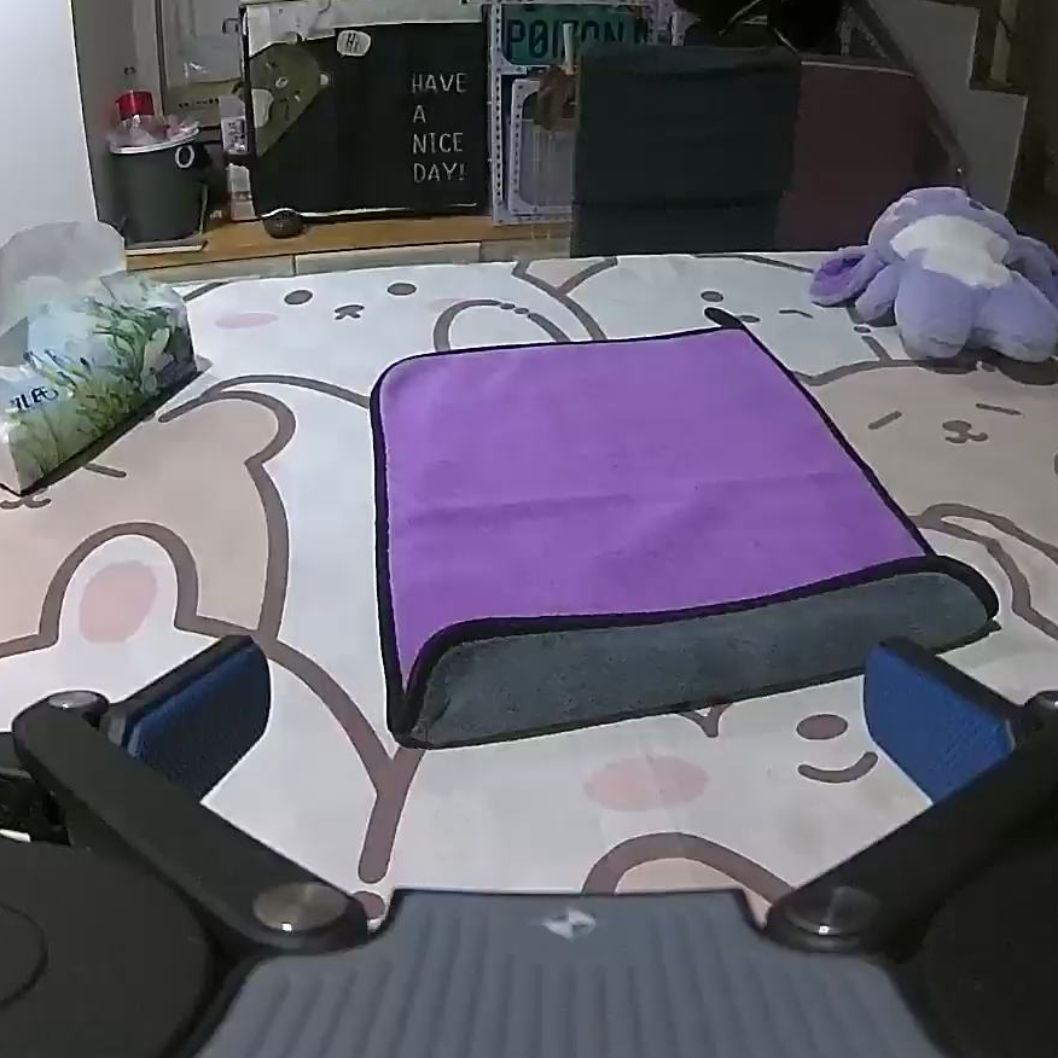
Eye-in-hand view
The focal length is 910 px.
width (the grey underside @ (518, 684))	4.1 centimetres
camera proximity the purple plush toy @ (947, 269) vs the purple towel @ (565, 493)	the purple towel
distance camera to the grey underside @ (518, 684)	37.6 centimetres
